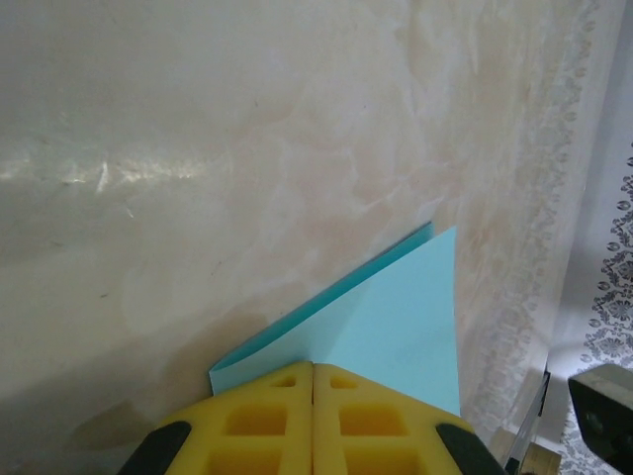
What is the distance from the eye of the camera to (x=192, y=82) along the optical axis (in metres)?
0.060

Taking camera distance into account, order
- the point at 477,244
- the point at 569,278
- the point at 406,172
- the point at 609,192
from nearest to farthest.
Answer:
the point at 406,172, the point at 477,244, the point at 609,192, the point at 569,278

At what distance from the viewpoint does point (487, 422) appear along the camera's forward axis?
302 millimetres

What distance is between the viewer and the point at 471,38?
13.7cm

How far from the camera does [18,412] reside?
50 mm

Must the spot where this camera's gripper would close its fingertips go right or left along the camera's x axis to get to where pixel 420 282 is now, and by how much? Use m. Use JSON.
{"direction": "right", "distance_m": 0.036}

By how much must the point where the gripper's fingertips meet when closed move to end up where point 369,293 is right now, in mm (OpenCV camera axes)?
(16, -20, 13)

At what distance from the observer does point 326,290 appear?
3.90 inches

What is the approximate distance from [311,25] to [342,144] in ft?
0.087

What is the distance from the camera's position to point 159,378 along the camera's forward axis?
6.6 centimetres

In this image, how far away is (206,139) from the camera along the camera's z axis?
64 mm

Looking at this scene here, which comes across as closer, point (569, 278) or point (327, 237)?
point (327, 237)

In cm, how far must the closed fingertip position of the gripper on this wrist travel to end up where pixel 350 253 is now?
3.4

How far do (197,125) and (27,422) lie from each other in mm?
48

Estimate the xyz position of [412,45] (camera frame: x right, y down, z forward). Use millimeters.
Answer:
(29, -54, 107)

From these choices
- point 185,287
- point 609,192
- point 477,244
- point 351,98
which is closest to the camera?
point 185,287

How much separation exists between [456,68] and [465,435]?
0.118 m

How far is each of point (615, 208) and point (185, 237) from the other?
65.2cm

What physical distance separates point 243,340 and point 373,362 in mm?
49

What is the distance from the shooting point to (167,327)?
0.215 feet

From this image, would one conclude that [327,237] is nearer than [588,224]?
Yes

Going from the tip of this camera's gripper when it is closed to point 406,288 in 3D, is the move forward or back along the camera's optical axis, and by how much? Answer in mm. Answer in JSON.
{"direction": "forward", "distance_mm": 28}

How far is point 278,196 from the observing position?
0.080 m

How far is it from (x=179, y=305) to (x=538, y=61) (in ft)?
0.771

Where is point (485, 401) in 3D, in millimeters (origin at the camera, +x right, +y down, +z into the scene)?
(127, 116, 280)

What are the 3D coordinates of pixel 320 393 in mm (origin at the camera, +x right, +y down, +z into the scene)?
(2, 29, 74)

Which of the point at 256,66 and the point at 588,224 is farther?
the point at 588,224
